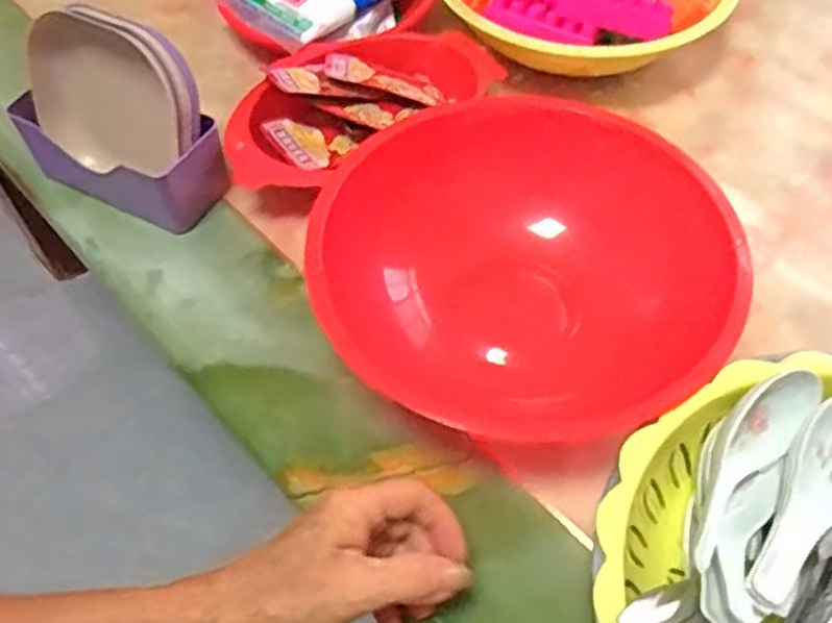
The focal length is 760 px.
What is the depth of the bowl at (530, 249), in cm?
46.5
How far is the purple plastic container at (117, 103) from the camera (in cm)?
53.0
